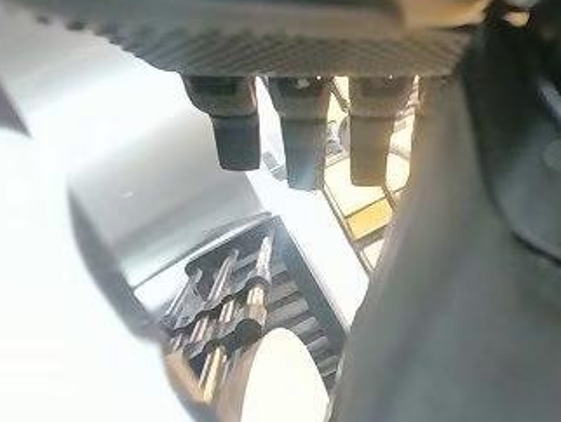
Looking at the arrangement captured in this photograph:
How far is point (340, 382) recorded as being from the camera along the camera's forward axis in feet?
0.263

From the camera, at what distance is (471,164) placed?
0.053 meters

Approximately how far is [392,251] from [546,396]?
2.5cm

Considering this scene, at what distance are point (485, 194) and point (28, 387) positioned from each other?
5.2 centimetres

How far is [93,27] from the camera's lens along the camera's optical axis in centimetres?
7.3

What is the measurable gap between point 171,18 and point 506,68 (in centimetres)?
4.0

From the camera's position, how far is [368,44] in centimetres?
7.1

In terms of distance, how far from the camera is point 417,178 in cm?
6.2

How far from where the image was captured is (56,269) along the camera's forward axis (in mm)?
74

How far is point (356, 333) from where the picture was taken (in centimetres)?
7.6

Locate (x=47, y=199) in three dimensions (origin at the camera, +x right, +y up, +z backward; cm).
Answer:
(-3.1, 0.1, -7.9)

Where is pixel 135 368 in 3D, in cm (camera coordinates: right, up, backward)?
(-2.1, -2.3, -8.2)

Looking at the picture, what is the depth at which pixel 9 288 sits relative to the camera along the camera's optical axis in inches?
2.48

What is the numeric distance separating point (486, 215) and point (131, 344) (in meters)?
0.057

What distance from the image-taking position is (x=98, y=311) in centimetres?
8.0

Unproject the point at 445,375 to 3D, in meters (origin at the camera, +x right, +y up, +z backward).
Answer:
(0.020, -0.020, -0.062)

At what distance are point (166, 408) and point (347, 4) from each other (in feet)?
0.213
